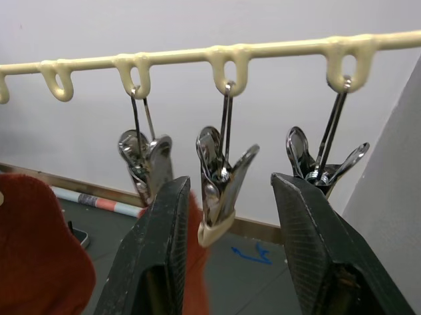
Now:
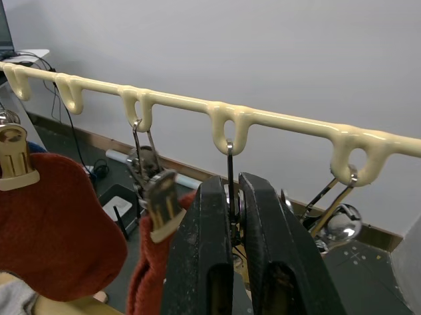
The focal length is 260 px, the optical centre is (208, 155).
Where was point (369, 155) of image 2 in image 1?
moved
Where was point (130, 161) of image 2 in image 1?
moved
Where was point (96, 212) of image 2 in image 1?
moved
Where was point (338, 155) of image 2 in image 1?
moved
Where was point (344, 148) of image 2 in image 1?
moved
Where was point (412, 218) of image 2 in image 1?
hidden
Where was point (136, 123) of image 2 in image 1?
moved
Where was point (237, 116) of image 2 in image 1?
moved
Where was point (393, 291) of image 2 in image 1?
hidden
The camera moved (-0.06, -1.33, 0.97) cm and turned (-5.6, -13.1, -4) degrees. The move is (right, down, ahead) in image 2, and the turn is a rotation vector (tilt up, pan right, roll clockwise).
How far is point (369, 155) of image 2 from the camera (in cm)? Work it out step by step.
Match in image 1: it moved, so can't triangulate
Depth ≈ 9.6 cm
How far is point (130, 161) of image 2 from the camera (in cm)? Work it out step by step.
Match in image 1: it moved, so can't triangulate
Depth ≈ 12.3 cm
